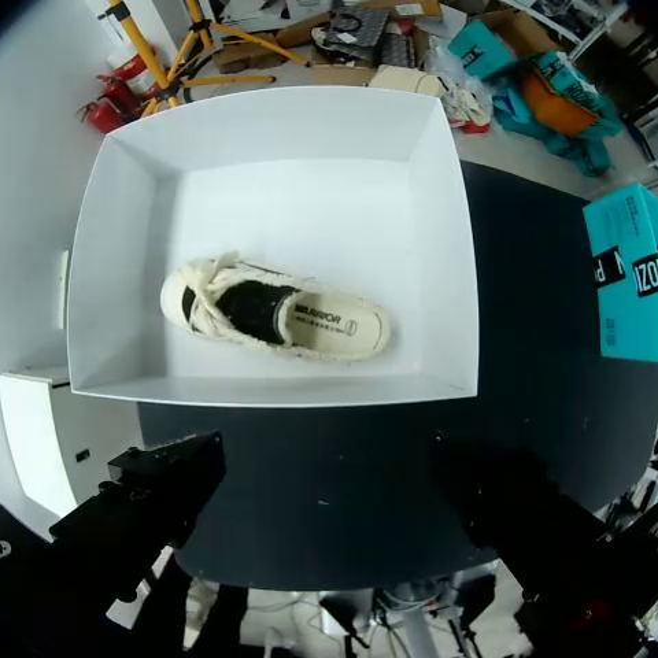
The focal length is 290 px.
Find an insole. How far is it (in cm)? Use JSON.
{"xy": [325, 322], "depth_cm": 31.6}
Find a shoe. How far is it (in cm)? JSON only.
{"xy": [225, 298], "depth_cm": 27.8}
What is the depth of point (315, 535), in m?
0.35
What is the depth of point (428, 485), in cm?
34.6
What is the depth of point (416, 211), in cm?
33.1
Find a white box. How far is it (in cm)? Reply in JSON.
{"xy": [332, 185], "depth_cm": 34.1}
